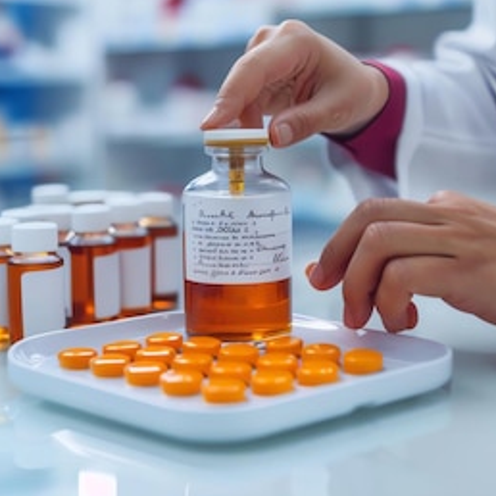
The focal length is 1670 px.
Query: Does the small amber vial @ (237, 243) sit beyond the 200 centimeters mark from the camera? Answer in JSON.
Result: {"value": false}
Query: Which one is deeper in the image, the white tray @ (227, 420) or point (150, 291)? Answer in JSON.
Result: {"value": "point (150, 291)"}
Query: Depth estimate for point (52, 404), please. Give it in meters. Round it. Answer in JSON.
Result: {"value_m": 0.92}
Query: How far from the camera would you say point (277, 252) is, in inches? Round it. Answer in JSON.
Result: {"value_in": 39}
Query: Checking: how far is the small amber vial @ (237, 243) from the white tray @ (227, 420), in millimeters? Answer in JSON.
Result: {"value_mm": 170}
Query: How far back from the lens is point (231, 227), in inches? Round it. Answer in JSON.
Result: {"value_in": 38}
